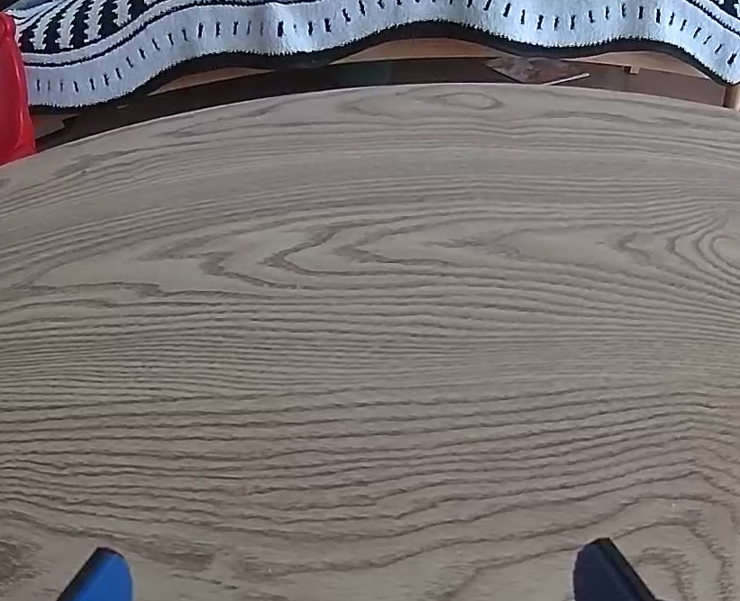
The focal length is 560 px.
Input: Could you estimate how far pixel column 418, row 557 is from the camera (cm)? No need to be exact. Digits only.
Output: 17
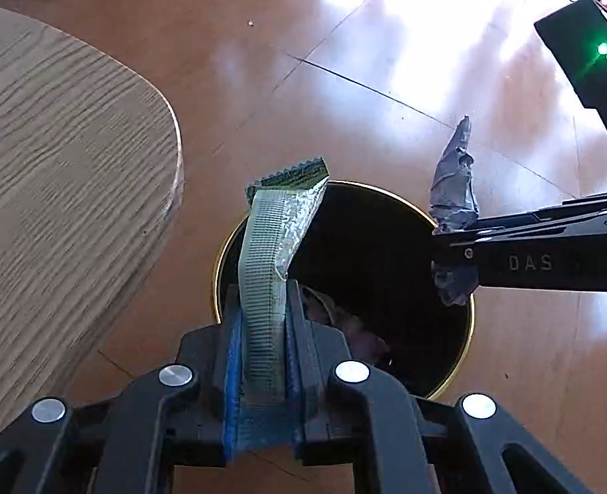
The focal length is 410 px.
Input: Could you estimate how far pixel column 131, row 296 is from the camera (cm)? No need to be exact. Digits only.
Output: 14
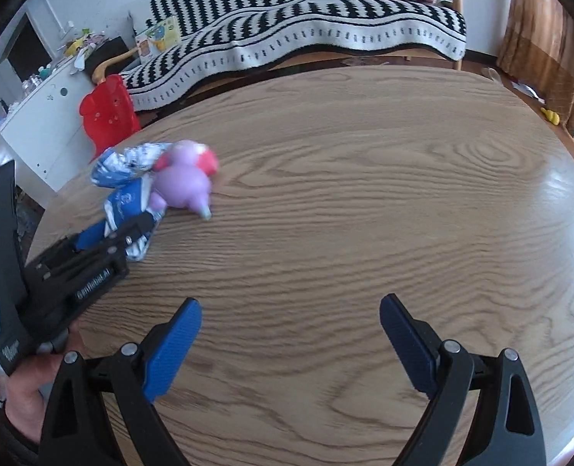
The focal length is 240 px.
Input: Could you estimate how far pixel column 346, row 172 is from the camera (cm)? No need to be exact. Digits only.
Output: 19
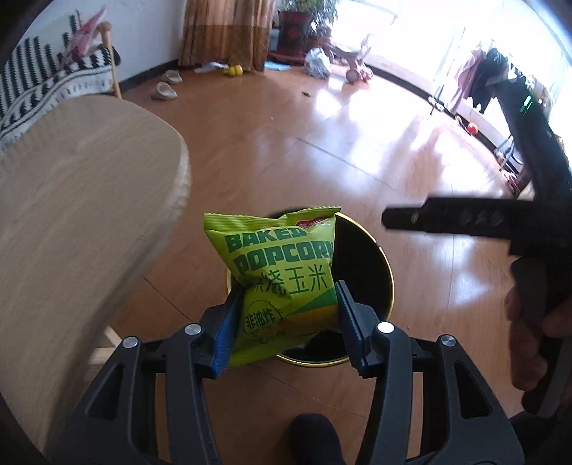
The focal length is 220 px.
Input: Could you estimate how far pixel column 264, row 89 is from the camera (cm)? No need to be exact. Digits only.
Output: 121
